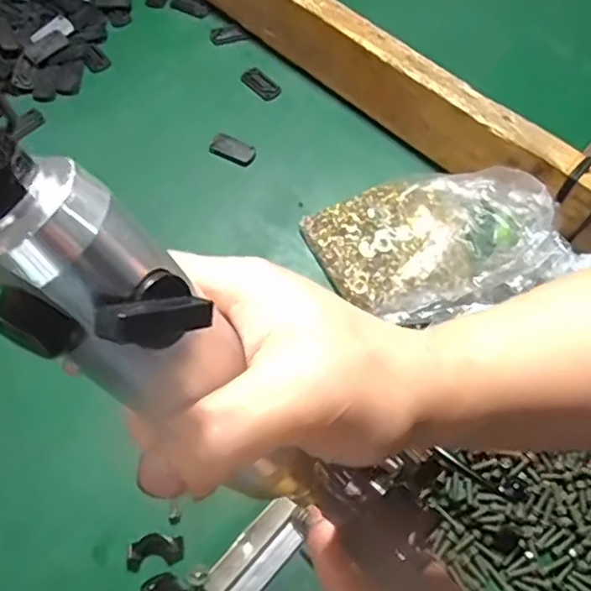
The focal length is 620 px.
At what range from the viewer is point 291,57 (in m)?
0.714

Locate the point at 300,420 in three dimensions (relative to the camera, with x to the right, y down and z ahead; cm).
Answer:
(0.1, 3.4, 16.8)

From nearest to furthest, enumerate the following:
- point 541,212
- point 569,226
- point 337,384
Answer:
1. point 337,384
2. point 541,212
3. point 569,226

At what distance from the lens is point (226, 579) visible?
1.585 ft

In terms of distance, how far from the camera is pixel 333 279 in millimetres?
603

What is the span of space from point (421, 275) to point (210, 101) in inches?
12.31

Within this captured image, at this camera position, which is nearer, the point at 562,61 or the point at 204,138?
the point at 204,138

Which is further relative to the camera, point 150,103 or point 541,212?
point 150,103

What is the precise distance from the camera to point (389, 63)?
60.5cm

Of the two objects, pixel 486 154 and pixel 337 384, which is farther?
pixel 486 154

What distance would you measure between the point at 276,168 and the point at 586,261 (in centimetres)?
31.9

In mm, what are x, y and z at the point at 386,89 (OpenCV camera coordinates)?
(92, -209, 630)

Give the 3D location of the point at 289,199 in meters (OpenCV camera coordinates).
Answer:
(-0.007, -0.100, 0.648)

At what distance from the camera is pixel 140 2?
75.9cm

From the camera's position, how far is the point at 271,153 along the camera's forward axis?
2.190ft

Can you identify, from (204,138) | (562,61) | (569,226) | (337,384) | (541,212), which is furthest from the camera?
(562,61)

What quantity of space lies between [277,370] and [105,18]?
707mm

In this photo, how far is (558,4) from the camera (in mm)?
804

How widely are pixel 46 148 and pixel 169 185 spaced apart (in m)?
0.141

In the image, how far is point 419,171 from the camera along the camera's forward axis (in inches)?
25.80

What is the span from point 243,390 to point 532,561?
0.431m

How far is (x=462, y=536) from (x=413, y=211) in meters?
0.295

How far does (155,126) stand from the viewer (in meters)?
0.683
